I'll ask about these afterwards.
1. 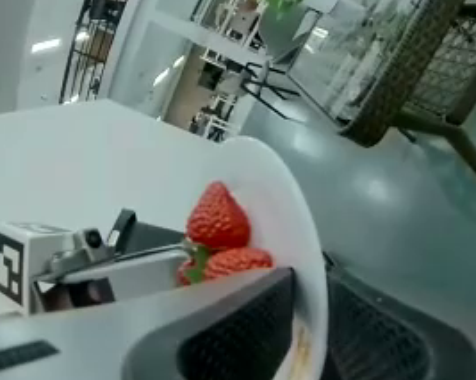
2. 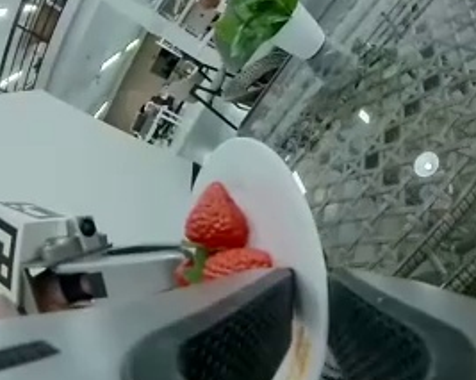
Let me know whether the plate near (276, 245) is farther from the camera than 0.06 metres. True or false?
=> True.
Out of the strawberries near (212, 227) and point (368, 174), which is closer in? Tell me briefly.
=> The strawberries near (212, 227), I think.
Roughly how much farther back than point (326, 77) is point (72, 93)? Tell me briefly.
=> Depth difference is 3.84 metres.
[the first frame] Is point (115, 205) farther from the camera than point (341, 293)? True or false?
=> True.
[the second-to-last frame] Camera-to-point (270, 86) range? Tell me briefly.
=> Somewhere near 2.69 metres.
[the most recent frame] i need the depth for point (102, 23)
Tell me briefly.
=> About 3.75 metres from the camera.
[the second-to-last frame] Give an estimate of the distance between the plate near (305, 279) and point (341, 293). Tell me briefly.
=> About 0.02 metres apart.
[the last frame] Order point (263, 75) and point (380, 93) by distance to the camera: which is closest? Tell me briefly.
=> Point (380, 93) is closer.
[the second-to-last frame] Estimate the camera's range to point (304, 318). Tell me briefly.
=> 0.11 metres from the camera.
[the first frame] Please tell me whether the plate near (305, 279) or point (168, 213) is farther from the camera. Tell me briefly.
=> Point (168, 213) is farther.
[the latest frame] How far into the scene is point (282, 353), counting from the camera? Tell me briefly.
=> About 0.11 metres.
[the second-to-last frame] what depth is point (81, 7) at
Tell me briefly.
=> It's roughly 4.07 metres from the lens.
